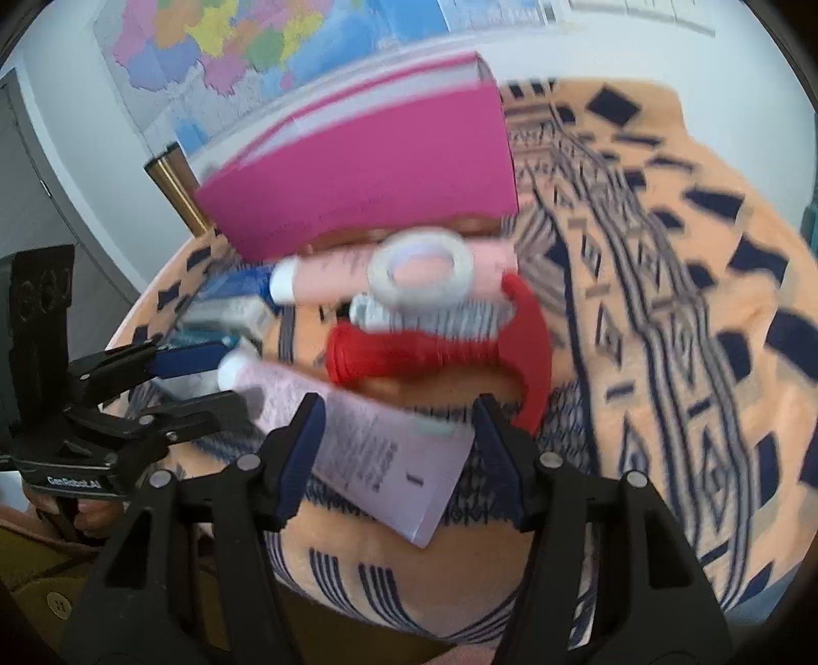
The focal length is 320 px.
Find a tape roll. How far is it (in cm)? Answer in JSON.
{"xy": [450, 292], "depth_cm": 15.2}
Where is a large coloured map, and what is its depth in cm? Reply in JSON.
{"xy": [220, 79], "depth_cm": 38.8}
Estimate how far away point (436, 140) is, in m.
0.183
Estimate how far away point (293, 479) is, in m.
0.073
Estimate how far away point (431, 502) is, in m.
0.105
